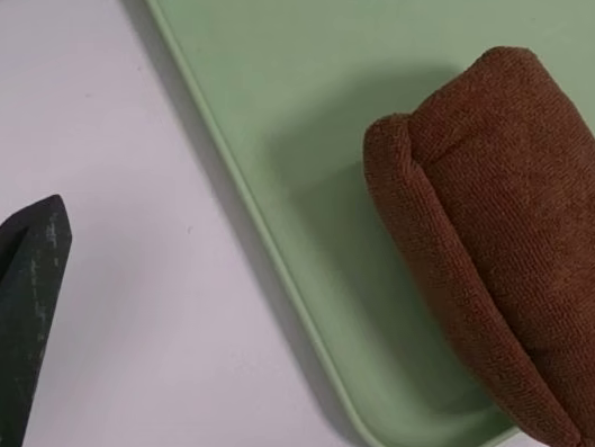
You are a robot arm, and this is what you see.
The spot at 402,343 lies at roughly 272 mm from the camera.
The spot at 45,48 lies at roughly 267 mm from the camera.
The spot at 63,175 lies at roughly 262 mm from the camera.
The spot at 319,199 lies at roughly 274 mm from the camera.
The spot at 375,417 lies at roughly 266 mm from the camera.
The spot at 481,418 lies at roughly 271 mm from the camera.
